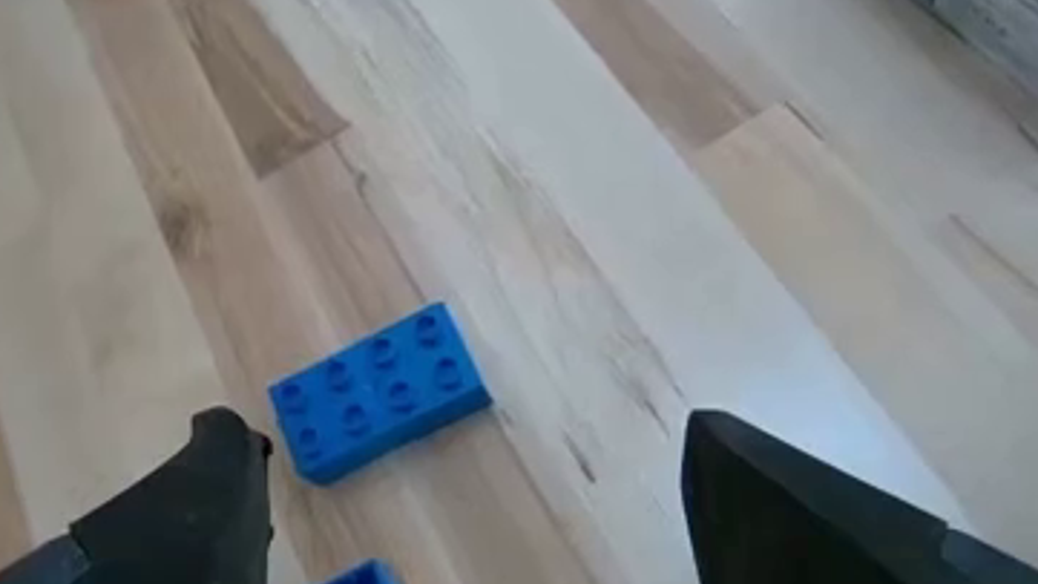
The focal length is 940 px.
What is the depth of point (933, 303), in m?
0.273
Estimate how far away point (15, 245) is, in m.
0.387
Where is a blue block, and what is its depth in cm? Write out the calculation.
Pixel: (392, 389)
Edge pixels: (288, 439), (466, 351)
Size in the image = sqrt((466 - 288)**2 + (439 - 351)**2) = 199 px
Actual size ~ 6.2 cm
Distance = focal length * actual size / size in the image = 940 * 6.2 / 199 = 29.3 cm
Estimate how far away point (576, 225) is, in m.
0.316
